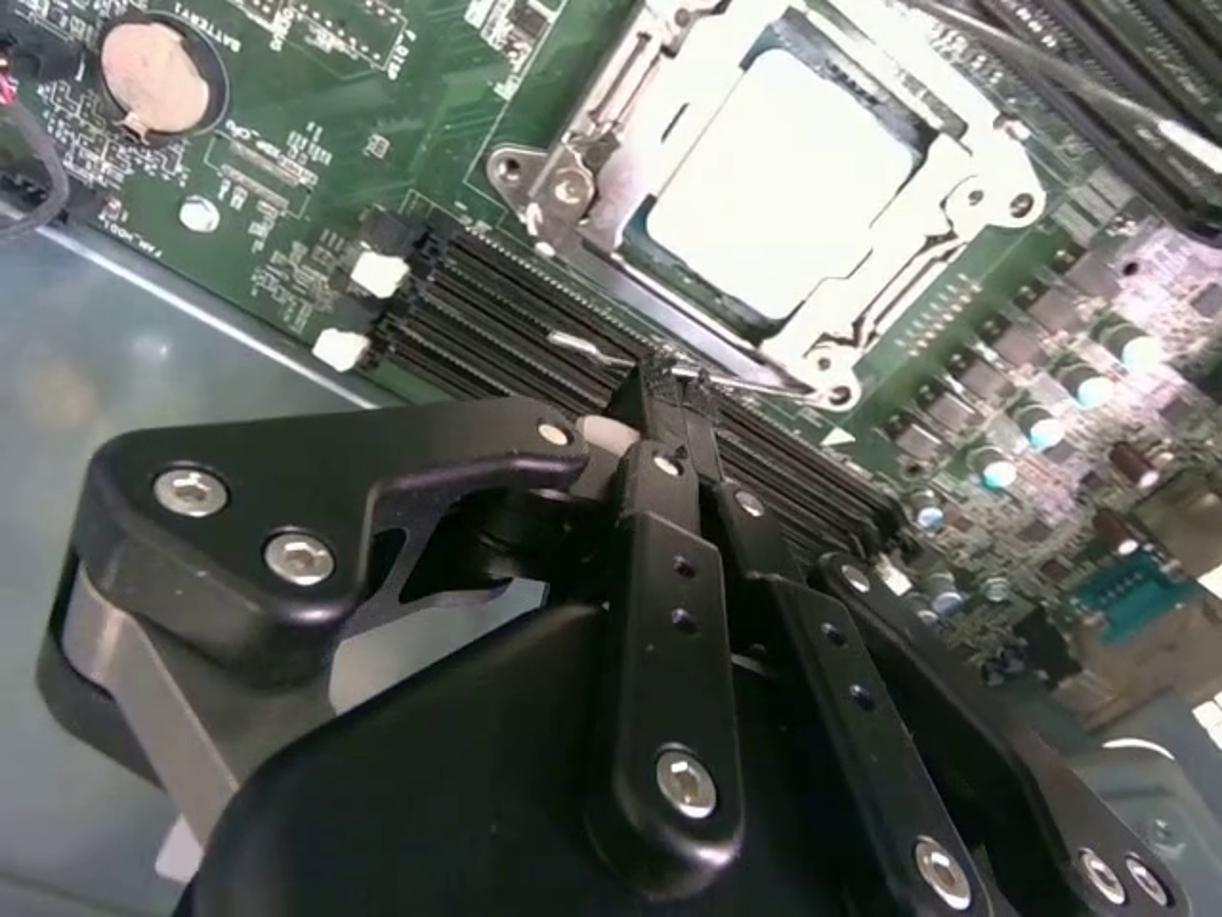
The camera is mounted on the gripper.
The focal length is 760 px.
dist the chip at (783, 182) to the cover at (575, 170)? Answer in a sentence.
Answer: A straight line from the chip to the cover would be 4.2 cm long.
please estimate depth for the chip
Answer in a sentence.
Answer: The camera's distance to the chip comes out to 15.1 cm.
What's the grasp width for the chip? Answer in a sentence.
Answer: A gripper closing on the chip needs an opening of about 4.2 cm.
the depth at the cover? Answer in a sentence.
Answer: The cover appears at a camera distance of 15.3 cm.
